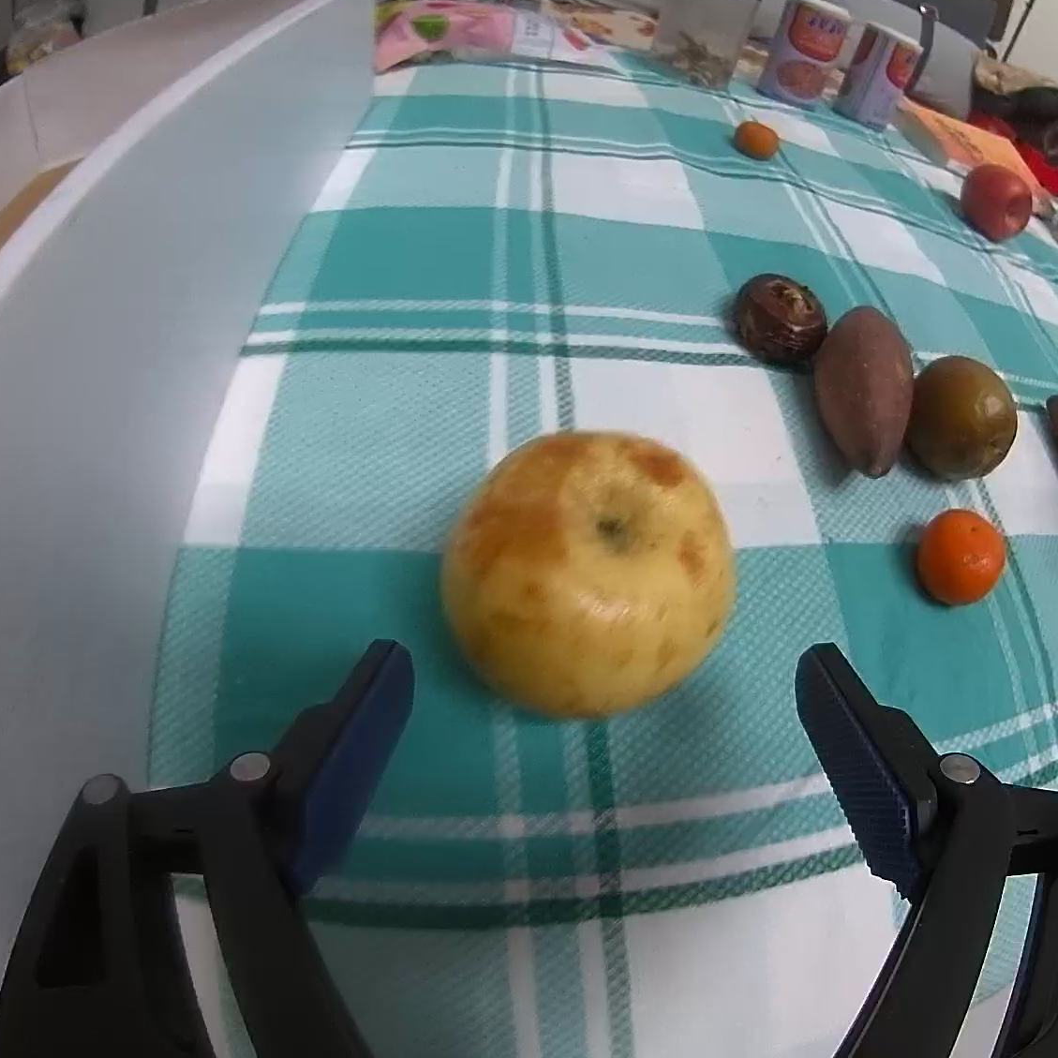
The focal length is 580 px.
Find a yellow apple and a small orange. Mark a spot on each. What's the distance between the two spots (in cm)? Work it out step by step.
Yellow apple: pixel (589, 556), depth ≈ 10.6 cm
Small orange: pixel (960, 560), depth ≈ 16.1 cm
Difference across the image ≈ 11.9 cm
Depth difference = 16.1 - 10.6 = 5.5 cm
Distance = √(difference across the image² + depth difference²) = √(11.9² + 5.5²) = 13.1 cm
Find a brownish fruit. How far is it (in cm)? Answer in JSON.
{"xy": [964, 421], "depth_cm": 17.9}
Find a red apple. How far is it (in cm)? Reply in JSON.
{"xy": [995, 197], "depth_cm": 34.8}
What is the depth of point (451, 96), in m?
0.33
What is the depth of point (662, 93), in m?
0.39
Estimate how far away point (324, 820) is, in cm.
6.6
